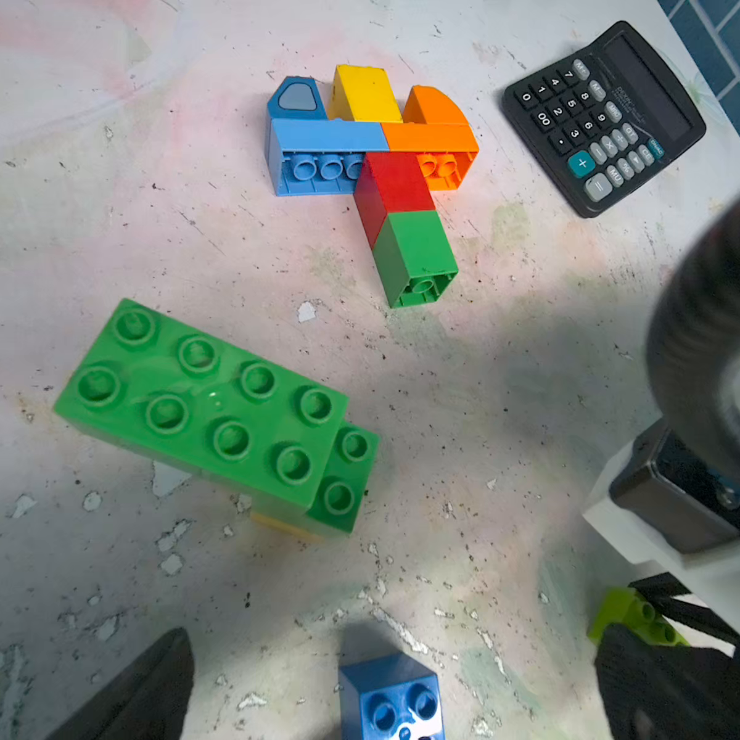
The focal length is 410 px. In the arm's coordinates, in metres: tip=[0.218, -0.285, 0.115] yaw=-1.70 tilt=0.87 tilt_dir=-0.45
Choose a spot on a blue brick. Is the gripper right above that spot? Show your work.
Blue brick: pixel (389, 695)
Going straight down, the gripper lands at: (314, 595)
Offset right in the image ≈ 0.023 m
Offset up in the image ≈ -0.029 m
Image right, in the arm's axes = (cos(yaw), sin(yaw)) = (cos(-1.70), sin(-1.70)) = (-0.129, -0.992)
Image up, in the arm's axes = (-sin(yaw), cos(yaw)) = (0.992, -0.129)
Move = offset right × image right + offset up × image up = 0.023 × (-0.129, -0.992) + (-0.029) × (0.992, -0.129) = (-0.032, -0.019) m
New position = tip + move = (0.218, -0.285) + (-0.032, -0.019) = (0.186, -0.304) m
Length of the move = √((-0.032)² + (-0.019)²) = 0.037 m
Lined up (within 0.02 m)? 0.037 ≥ 0.02, so no
